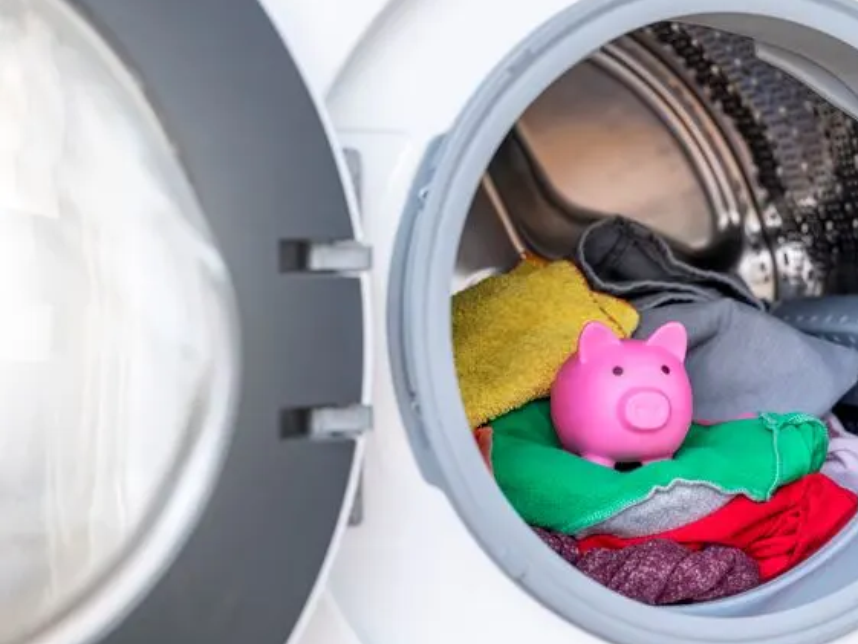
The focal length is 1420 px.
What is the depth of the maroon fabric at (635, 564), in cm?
110.6
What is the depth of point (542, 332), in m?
1.29
